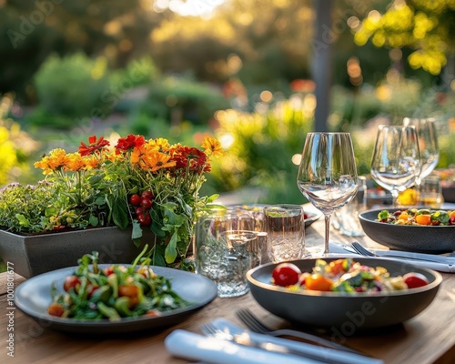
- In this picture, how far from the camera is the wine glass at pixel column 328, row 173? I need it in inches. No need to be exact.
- It's about 57 in away.
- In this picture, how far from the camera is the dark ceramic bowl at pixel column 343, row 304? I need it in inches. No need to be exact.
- It's about 45 in away.
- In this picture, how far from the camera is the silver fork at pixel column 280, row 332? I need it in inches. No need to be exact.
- It's about 45 in away.
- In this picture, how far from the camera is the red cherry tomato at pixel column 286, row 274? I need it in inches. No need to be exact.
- It's about 49 in away.
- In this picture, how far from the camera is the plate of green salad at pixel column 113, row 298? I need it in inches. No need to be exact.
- It's about 46 in away.
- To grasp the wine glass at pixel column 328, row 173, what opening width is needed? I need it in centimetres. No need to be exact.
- Somewhere near 8 cm.
